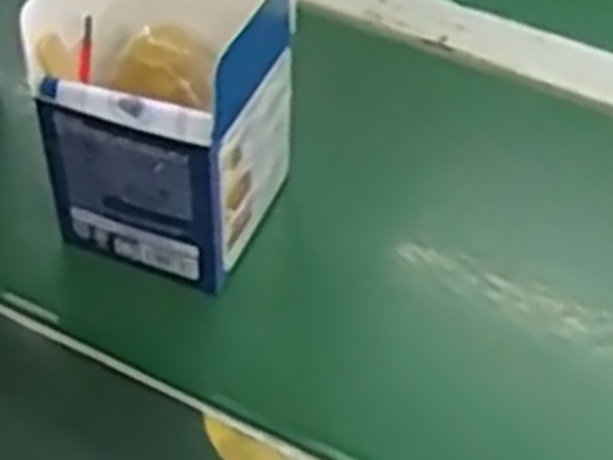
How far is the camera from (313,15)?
2.135 feet

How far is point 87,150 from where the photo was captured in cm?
49.8

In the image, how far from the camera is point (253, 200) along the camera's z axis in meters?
0.539

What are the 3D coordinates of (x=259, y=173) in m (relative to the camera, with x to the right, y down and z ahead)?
(-0.021, -0.025, 0.532)

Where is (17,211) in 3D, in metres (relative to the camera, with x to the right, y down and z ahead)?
(-0.162, -0.010, 0.667)

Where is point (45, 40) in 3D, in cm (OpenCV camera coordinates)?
(-10.7, -7.8, 48.5)

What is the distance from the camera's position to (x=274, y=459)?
18.88 inches

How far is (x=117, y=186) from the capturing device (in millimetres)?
507

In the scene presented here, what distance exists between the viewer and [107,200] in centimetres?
51.7

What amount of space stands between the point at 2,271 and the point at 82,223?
179 millimetres

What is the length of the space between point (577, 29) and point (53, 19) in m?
0.406

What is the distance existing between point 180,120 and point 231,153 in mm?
28

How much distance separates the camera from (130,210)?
517 millimetres

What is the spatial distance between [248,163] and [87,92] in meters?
0.076

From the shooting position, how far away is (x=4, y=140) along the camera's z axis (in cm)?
63.0

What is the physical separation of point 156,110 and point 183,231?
0.061 m

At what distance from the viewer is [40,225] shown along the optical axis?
68.0 centimetres
